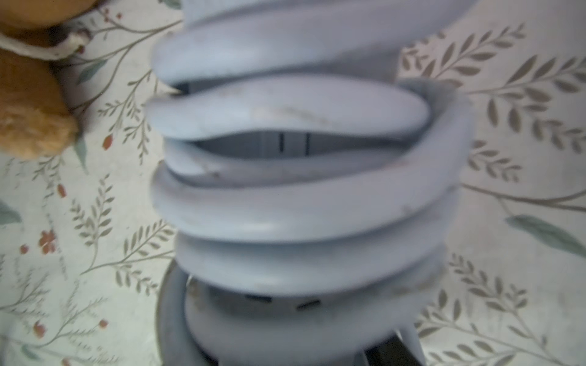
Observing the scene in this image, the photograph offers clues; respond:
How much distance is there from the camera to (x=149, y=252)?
13.1 centimetres

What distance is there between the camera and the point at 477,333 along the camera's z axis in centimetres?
9.6

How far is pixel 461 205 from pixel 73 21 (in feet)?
0.860

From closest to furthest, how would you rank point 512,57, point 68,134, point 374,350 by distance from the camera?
point 374,350 → point 512,57 → point 68,134

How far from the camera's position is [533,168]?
92 mm

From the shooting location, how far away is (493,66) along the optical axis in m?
0.094

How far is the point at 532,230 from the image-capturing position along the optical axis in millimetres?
92

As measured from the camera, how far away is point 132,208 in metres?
0.133

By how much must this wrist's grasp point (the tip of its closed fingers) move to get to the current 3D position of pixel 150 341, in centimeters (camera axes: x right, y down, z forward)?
(-9.1, 4.7, 3.6)

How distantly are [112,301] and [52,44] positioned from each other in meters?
0.170

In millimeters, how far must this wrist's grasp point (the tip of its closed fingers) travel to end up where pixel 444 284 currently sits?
74

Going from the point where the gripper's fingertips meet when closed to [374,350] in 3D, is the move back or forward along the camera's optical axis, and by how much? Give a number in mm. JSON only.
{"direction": "back", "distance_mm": 42}

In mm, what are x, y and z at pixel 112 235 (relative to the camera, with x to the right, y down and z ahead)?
(-119, 35, 137)

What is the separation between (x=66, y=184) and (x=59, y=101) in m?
0.053

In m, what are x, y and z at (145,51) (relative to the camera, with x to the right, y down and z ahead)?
(-0.093, -0.076, 0.131)

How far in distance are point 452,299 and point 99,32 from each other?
0.256 meters

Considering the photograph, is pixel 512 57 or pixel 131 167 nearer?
pixel 512 57

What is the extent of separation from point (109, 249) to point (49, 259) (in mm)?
54

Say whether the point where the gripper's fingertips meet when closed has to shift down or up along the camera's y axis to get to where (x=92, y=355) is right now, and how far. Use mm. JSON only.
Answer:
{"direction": "down", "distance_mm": 62}

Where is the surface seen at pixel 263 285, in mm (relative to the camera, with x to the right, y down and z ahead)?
(-6, 24, 49)

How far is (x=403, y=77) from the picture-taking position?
0.099 m

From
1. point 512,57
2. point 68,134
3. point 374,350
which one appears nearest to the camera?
point 374,350

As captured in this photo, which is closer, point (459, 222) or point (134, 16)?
point (459, 222)

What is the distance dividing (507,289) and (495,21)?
0.379 feet

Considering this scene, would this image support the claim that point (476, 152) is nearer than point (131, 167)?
Yes

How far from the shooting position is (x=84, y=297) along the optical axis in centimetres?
14.1

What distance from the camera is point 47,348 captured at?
148mm
